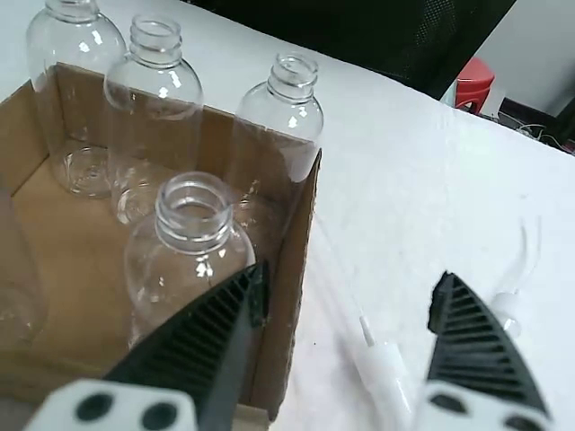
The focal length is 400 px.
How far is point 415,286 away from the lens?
0.250m

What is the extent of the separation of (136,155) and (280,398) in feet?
0.409

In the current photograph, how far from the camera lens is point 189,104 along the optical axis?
6.78 inches

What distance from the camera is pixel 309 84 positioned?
0.534 feet

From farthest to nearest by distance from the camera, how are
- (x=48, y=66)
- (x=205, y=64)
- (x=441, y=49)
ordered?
(x=441, y=49)
(x=205, y=64)
(x=48, y=66)

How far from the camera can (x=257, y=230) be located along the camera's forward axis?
23.0 centimetres

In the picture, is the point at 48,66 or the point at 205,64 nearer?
the point at 48,66

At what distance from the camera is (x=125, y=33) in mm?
340

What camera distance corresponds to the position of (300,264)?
17.6 cm

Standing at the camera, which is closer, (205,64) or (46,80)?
(46,80)

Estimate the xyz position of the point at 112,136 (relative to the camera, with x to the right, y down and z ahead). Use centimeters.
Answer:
(-8.3, -3.6, 18.4)

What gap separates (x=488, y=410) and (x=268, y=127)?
13.0 centimetres

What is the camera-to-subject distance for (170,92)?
0.542 feet

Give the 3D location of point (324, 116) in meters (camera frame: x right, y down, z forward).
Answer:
(0.024, -0.084, 0.340)

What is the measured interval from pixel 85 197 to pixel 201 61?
0.563ft

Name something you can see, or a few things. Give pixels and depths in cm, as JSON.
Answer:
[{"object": "box", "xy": [296, 287], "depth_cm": 16.7}]

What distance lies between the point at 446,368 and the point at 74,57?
6.85 inches

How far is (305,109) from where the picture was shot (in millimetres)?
169
